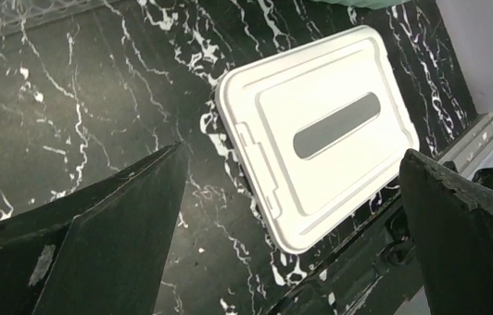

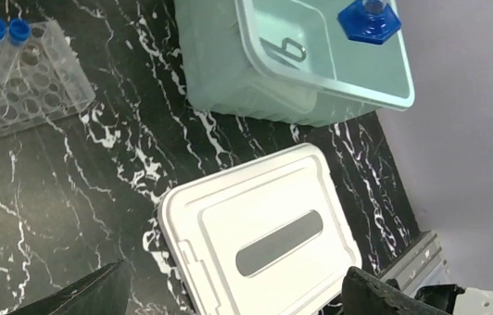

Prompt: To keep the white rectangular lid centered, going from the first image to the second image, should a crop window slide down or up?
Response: Down

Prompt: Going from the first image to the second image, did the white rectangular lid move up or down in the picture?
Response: Down

